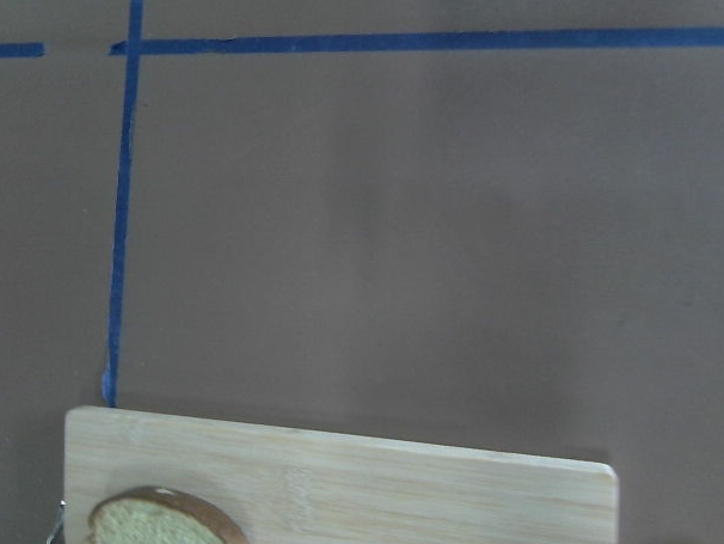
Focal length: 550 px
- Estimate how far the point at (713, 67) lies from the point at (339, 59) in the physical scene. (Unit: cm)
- Estimated: 20.6 cm.
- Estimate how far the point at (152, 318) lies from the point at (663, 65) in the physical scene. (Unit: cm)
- Estimated: 34.2 cm.
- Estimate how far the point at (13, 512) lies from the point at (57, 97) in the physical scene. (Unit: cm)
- Estimated: 29.8 cm.
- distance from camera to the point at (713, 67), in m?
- I'd estimate 0.285 m.
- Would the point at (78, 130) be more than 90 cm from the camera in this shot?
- No
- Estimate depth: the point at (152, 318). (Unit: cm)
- About 37.2 cm from the camera.
